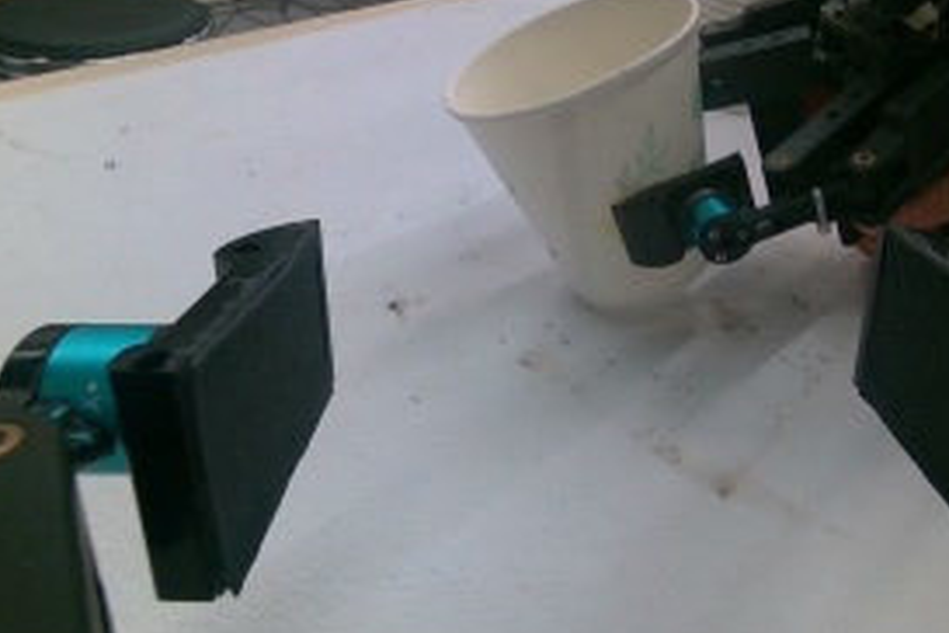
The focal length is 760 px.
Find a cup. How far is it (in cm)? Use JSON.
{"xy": [599, 140], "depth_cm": 21.2}
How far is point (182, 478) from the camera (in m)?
0.069
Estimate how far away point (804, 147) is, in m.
0.210
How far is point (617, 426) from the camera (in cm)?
21.9
